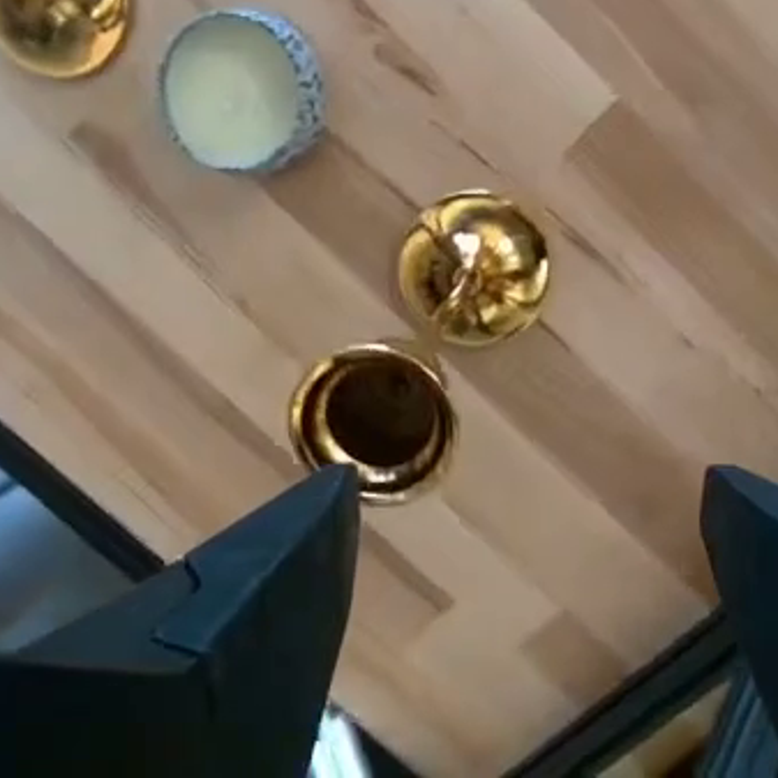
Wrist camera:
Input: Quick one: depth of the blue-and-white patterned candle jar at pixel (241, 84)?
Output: Maybe 29.1 centimeters.
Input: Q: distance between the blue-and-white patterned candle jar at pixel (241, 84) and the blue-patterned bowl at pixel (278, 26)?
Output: Best guess: 2.6 centimeters.
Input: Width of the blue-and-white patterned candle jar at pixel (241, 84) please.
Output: Just about 6.4 centimeters.
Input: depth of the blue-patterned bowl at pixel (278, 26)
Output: The depth is 28.6 centimeters.
